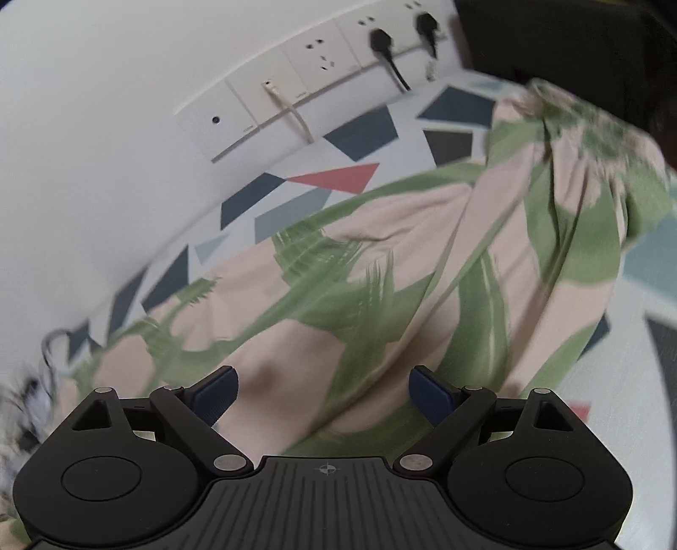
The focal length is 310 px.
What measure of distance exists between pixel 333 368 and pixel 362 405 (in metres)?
0.03

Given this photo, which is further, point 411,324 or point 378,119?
point 378,119

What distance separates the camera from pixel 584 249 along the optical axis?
0.14 m

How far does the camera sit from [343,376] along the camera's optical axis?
0.668ft

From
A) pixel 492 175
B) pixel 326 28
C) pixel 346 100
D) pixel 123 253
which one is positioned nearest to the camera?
pixel 492 175

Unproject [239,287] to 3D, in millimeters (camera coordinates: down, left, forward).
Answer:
(-8, 86, 311)

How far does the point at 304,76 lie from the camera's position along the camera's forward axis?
0.36 metres

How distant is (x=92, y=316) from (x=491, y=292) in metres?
0.64

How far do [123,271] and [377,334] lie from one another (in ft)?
1.56

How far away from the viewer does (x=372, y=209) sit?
268 mm

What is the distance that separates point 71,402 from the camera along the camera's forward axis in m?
0.39

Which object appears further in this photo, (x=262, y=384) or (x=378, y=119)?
(x=378, y=119)

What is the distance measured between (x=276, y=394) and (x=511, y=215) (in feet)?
0.70

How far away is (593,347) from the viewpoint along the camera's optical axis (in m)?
0.14

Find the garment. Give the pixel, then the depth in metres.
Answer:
(423, 253), 0.222 metres

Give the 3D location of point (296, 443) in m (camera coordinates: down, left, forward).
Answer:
(0.100, 0.019, 0.196)

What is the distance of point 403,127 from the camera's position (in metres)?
0.34

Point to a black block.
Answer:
[550,38]

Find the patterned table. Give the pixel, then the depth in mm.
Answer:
(363, 131), 375 mm

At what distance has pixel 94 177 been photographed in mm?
354
